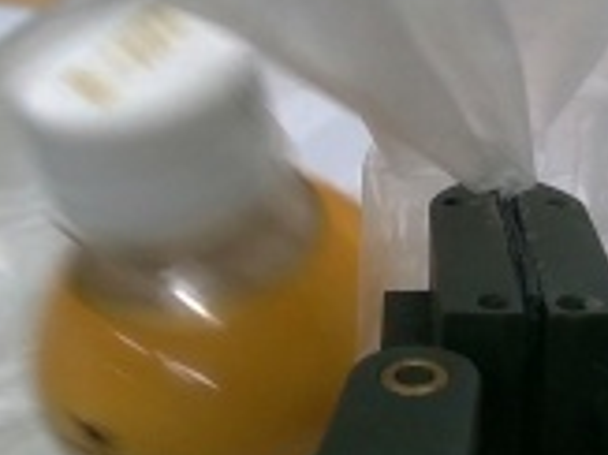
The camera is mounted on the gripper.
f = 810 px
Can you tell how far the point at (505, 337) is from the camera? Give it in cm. 8.0 cm
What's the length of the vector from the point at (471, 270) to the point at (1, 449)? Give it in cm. 21.7 cm
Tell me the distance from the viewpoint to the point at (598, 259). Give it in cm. 8.9 cm
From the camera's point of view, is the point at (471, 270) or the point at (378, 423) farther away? The point at (471, 270)
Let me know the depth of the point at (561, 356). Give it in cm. 7.9 cm
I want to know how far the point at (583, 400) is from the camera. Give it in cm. 7.9 cm
